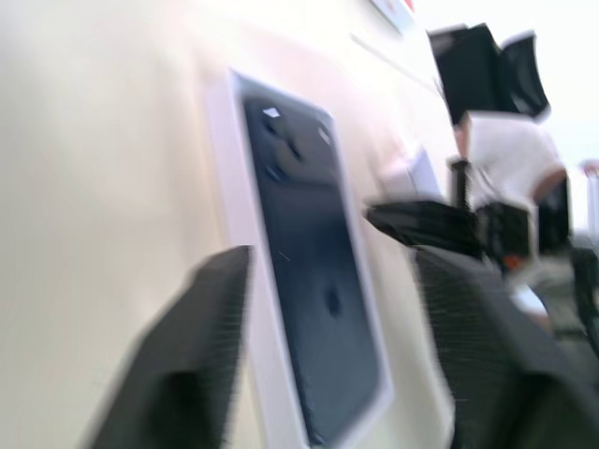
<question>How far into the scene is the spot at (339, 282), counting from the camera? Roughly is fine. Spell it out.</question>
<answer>One hundred ninety-five millimetres</answer>
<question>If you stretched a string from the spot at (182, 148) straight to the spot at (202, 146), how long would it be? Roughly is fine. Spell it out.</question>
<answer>Eleven millimetres</answer>
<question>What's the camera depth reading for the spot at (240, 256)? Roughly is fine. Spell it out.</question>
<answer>Ninety-seven millimetres</answer>
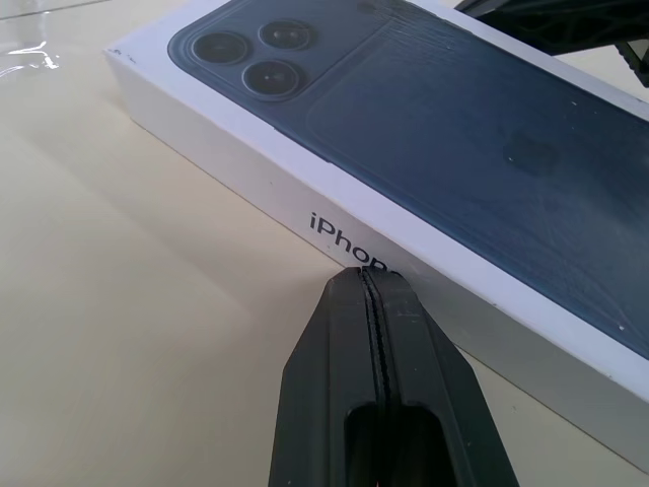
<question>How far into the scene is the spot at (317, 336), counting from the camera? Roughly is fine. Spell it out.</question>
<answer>Seventy millimetres</answer>
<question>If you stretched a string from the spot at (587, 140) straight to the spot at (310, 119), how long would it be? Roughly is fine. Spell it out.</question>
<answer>Seventy-five millimetres</answer>
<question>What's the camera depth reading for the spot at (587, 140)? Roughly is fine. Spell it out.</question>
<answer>One hundred seven millimetres</answer>
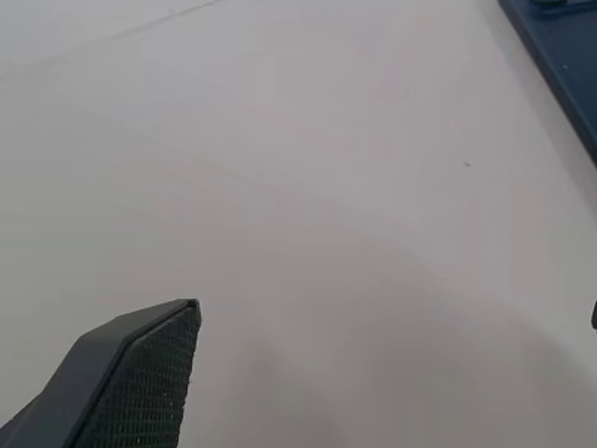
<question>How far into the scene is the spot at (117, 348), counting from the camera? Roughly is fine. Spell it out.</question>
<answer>Seventy-three millimetres</answer>
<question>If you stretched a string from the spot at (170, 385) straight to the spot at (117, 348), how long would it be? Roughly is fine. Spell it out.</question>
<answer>Seventeen millimetres</answer>
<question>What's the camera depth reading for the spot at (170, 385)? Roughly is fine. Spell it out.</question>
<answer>Eighty-seven millimetres</answer>
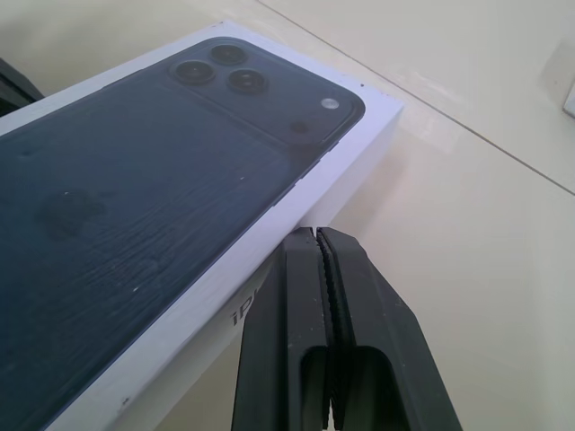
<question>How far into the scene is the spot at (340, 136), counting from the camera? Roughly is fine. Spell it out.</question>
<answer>One hundred seventeen millimetres</answer>
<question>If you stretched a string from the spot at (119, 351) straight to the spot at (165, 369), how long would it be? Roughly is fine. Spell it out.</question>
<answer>Ten millimetres</answer>
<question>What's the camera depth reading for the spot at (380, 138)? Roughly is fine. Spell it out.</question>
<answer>One hundred twenty-six millimetres</answer>
